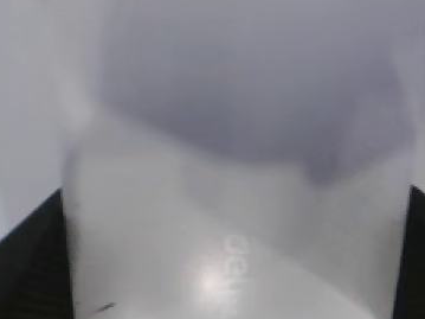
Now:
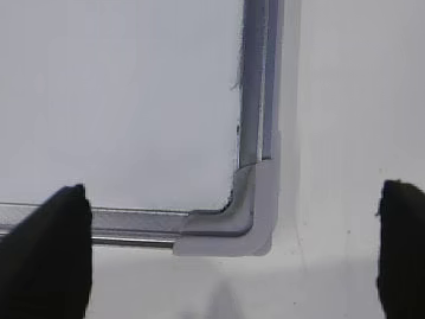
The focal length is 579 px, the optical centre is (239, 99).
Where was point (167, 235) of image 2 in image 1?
out of view
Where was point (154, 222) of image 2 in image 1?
out of view
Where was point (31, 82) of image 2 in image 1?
out of view
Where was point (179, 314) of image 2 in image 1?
out of view
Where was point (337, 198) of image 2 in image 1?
out of view
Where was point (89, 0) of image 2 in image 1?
out of view
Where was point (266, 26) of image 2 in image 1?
out of view
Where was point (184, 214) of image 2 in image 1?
out of view
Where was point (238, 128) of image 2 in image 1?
out of view
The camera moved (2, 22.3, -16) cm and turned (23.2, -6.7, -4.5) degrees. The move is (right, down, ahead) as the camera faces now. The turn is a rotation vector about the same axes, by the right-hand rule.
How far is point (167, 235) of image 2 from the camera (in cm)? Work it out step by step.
Match in image 1: out of view, so can't triangulate
Estimated depth ~ 28.6 cm
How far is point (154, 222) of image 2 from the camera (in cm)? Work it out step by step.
Match in image 1: out of view, so can't triangulate
Estimated depth ~ 28.9 cm
